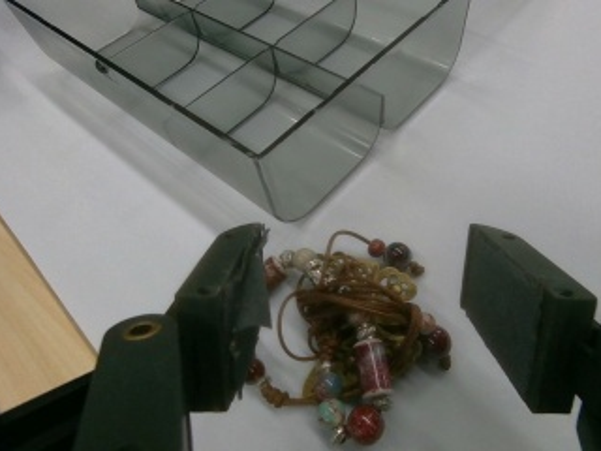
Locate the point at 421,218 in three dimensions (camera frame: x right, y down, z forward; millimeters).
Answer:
(47, -3, 154)

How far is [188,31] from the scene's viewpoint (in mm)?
220

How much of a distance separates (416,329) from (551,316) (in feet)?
0.18

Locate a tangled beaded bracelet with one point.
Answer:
(355, 342)

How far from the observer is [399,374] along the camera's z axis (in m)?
0.12

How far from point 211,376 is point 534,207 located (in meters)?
0.14

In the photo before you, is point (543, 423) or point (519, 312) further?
point (543, 423)

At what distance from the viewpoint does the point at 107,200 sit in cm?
18.4

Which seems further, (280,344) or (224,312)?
(280,344)

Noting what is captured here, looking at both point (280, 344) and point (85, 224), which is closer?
point (280, 344)

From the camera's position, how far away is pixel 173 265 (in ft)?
0.53

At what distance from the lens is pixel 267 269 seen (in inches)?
5.59

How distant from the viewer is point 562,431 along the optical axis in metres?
0.11

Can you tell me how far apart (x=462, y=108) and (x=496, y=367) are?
11.6 centimetres

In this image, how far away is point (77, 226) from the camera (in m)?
0.18

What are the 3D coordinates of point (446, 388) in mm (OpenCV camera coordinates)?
(44, 49, 121)

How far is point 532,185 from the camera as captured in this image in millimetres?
155

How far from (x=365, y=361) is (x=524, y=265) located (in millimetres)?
56
